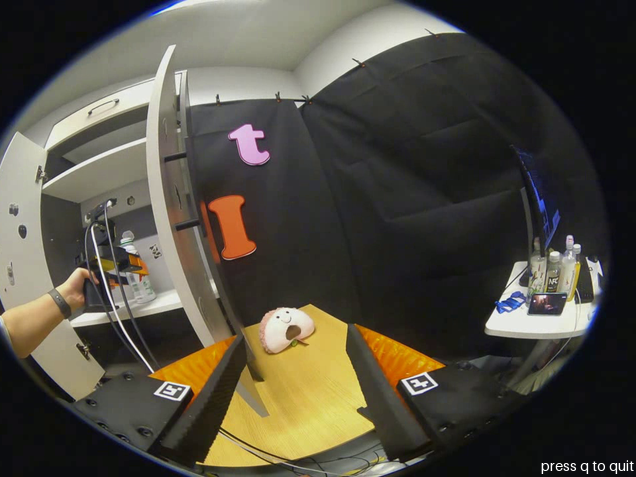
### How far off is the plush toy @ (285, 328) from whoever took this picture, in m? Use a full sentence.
Seen from the camera, the plush toy @ (285, 328) lies at a depth of 0.672 metres.

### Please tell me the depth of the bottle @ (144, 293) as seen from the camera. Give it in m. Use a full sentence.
The bottle @ (144, 293) is at a depth of 0.428 metres.

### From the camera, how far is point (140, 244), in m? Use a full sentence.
The distance between the camera and point (140, 244) comes out to 0.596 metres.

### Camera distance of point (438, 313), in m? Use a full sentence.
Looking through the camera, point (438, 313) is about 0.783 metres away.

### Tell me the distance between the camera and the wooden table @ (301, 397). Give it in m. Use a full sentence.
From where the picture was taken, the wooden table @ (301, 397) is about 0.417 metres away.

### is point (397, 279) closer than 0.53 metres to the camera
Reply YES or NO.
NO

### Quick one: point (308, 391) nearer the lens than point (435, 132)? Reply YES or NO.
YES

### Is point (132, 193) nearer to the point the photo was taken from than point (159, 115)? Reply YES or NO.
NO

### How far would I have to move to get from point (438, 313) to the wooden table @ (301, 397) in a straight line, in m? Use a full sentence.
The vector from point (438, 313) to the wooden table @ (301, 397) has a length of 0.686 metres.

